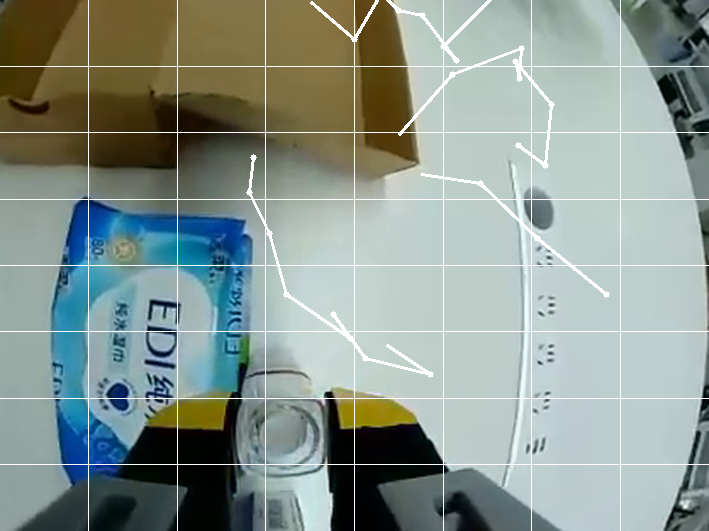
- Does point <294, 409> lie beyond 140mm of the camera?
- no
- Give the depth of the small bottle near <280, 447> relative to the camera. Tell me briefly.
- Around 101mm.
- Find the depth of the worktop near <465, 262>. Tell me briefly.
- Roughly 267mm.
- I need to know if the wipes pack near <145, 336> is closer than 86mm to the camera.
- no
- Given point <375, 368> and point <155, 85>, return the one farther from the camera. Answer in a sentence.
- Point <375, 368>, it's more distant.
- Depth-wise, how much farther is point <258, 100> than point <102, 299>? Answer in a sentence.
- Point <258, 100> sits 24mm further back.
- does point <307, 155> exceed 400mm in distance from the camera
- no
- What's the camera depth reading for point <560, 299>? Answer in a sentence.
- That's 293mm.
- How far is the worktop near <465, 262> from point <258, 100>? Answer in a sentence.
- It comes to 187mm.
